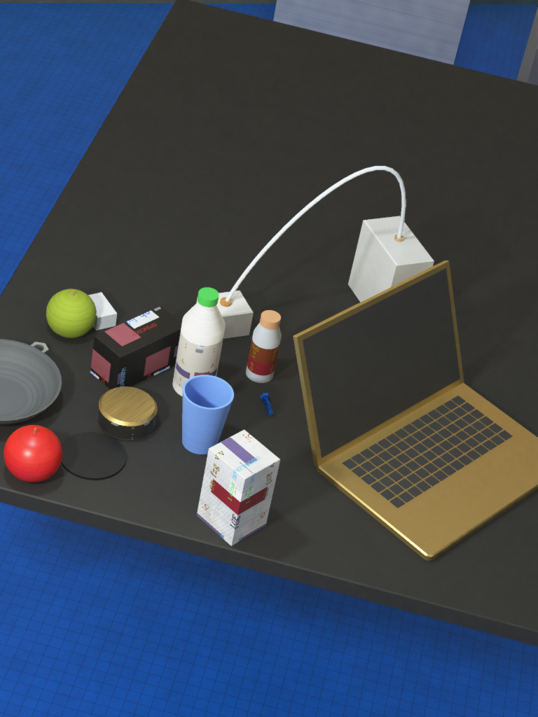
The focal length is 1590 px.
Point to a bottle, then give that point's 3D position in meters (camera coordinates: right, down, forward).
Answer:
(264, 348), at (-0.007, -0.015, 2.388)

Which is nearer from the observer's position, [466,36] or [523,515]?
[523,515]

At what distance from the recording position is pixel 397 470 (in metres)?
2.31

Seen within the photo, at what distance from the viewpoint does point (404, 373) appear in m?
2.39

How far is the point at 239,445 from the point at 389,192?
3.014 feet

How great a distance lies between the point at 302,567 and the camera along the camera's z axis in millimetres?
2150

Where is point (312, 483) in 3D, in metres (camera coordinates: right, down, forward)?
(0.062, 0.179, 2.279)

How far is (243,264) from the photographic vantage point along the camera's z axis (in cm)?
266.0

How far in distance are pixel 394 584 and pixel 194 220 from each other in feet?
2.79

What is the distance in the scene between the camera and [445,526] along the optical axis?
2.24 metres

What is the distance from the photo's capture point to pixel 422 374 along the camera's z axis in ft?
7.93

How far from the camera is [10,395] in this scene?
2316mm

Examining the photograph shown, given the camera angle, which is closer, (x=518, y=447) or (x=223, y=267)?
(x=518, y=447)

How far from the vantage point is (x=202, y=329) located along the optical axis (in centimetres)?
229.8

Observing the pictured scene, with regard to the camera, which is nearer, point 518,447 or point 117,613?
point 518,447

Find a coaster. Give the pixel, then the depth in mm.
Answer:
[92, 456], 2246 mm

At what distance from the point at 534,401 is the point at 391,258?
0.32 m

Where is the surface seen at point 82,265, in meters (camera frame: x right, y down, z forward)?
(-0.304, -0.152, 2.589)

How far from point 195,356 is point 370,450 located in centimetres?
29.3
